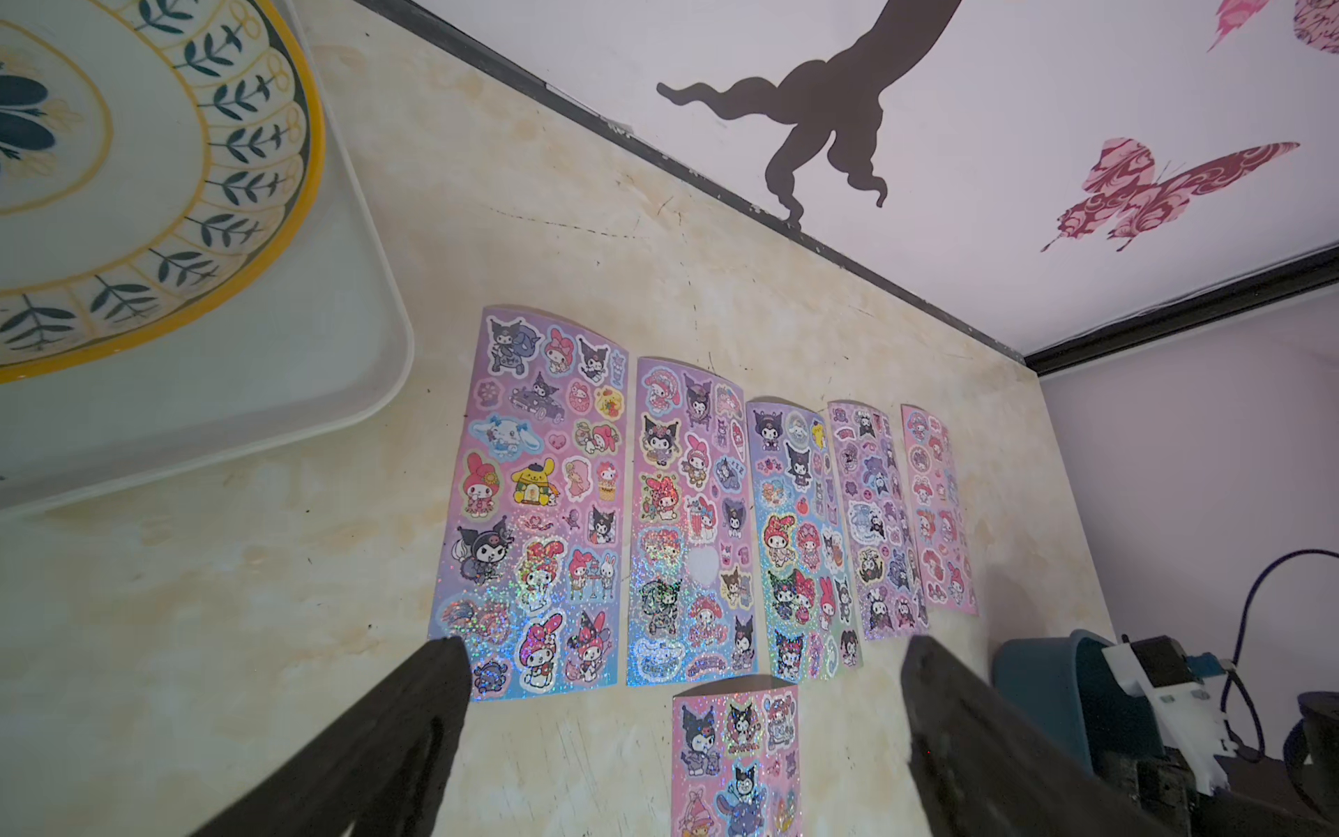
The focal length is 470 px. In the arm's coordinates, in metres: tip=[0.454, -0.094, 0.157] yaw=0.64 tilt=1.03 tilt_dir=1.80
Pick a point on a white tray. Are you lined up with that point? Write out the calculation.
White tray: at (346, 406)
Going straight down, the gripper lands at: (496, 649)
Gap right in the picture ≈ -0.075 m
Gap up in the picture ≈ 0.086 m
Picture right, in the arm's axes = (cos(yaw), sin(yaw)) = (cos(0.64), sin(0.64)) = (0.802, 0.597)
Picture up, in the arm's axes = (-sin(yaw), cos(yaw)) = (-0.597, 0.802)
Move = gap right × picture right + gap up × picture up = -0.075 × (0.802, 0.597) + 0.086 × (-0.597, 0.802) = (-0.111, 0.024) m
Goal = tip + move = (0.454, -0.094) + (-0.111, 0.024) = (0.343, -0.070) m
Length of the move = √((-0.111)² + 0.024²) = 0.114 m
Lined up (within 0.02 m)? 0.114 ≥ 0.02, so no
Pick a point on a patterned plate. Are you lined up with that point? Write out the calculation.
Patterned plate: at (183, 238)
Going straight down, the gripper lands at: (496, 649)
Gap right in the picture ≈ -0.136 m
Gap up in the picture ≈ 0.127 m
Picture right, in the arm's axes = (cos(yaw), sin(yaw)) = (cos(0.64), sin(0.64)) = (0.802, 0.597)
Picture up, in the arm's axes = (-sin(yaw), cos(yaw)) = (-0.597, 0.802)
Move = gap right × picture right + gap up × picture up = -0.136 × (0.802, 0.597) + 0.127 × (-0.597, 0.802) = (-0.185, 0.021) m
Goal = tip + move = (0.454, -0.094) + (-0.185, 0.021) = (0.269, -0.073) m
Length of the move = √((-0.185)² + 0.021²) = 0.186 m
Lined up (within 0.02 m)? 0.186 ≥ 0.02, so no
